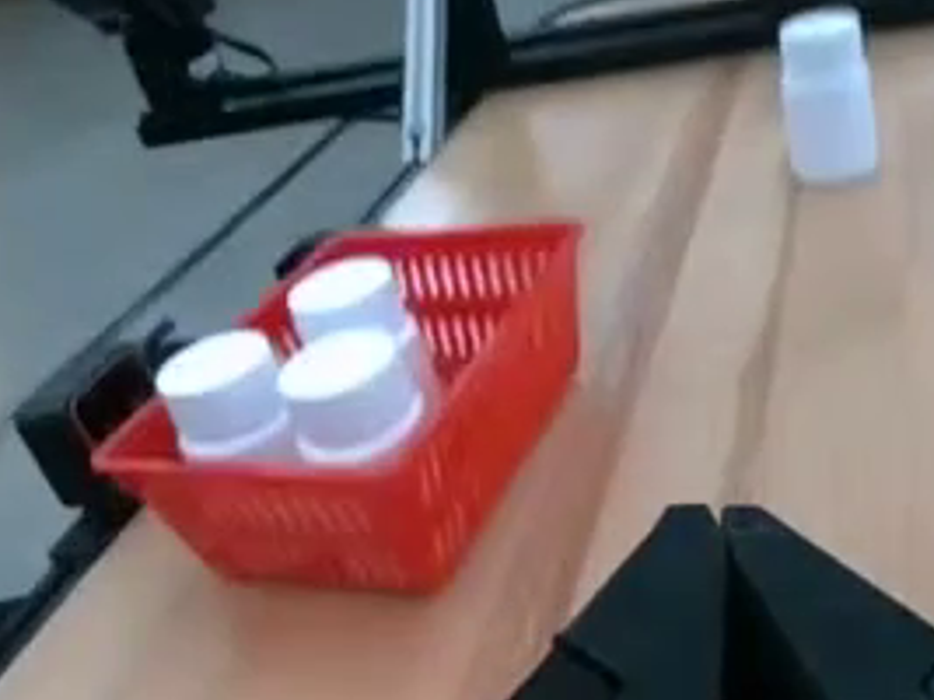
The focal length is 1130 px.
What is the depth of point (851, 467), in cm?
35.0
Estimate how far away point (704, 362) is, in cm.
42.2
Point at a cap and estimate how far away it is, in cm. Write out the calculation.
Position in the image: (218, 379)
Opposite edges: (173, 414), (273, 364)
Apparent size = √((273 - 173)² + (414 - 364)²) = 112 px
True size ≈ 3.3 cm
Depth = focal length · true size / apparent size = 1130 · 3.3 / 112 = 33.3 cm
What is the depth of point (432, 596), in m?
0.344
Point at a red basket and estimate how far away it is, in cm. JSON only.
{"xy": [320, 526], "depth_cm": 33.7}
